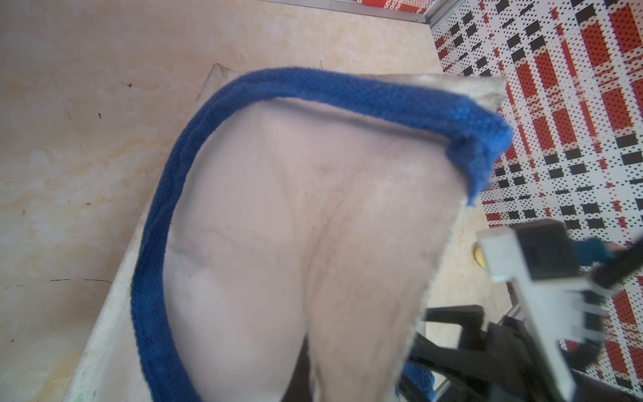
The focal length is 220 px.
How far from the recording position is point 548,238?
0.445ft

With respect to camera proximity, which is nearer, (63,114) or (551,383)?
(551,383)

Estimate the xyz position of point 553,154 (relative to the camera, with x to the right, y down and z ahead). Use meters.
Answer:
(0.506, -0.088, 0.490)

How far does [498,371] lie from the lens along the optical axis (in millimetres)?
132

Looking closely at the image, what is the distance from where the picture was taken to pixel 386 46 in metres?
0.511

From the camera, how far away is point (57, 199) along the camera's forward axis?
23.9 centimetres

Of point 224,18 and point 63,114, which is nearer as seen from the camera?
point 63,114

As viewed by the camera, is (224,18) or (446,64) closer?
(224,18)

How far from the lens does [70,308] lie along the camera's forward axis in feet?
0.758

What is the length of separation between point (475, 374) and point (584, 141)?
0.576 meters

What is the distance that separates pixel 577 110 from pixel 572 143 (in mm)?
61

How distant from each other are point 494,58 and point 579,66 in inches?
6.02

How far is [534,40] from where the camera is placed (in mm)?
473

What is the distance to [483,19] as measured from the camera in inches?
21.17

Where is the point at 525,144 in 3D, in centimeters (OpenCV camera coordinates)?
(47.7, -11.8, 52.5)

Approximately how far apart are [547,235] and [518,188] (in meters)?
0.552

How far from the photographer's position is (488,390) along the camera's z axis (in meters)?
0.126
